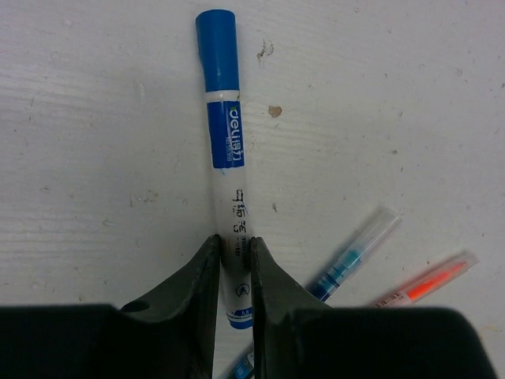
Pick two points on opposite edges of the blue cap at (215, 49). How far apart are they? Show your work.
Physical size ≈ 1.6 cm
Edge pixels: (198, 51), (236, 48)
Apparent size = √((236 − 198)² + (51 − 48)²) = 38 px
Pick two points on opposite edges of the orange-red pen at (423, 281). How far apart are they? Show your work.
Physical size ≈ 1.1 cm
Edge pixels: (420, 275), (430, 292)
Apparent size = √((430 − 420)² + (292 − 275)²) = 20 px
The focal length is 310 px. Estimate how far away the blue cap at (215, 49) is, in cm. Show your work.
Depth = focal length × physical size / apparent size = 310 × 1.6 / 38 = 13.1 cm
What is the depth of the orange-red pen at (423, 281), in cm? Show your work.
Depth = focal length × physical size / apparent size = 310 × 1.1 / 20 = 17.1 cm
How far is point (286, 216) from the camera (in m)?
0.158
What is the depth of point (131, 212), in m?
0.139
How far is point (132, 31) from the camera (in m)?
0.125
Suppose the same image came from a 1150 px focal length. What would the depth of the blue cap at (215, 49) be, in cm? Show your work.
Depth = focal length × physical size / apparent size = 1150 × 1.6 / 38 = 48.4 cm
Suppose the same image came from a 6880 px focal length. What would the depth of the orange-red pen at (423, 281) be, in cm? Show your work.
Depth = focal length × physical size / apparent size = 6880 × 1.1 / 20 = 378.4 cm
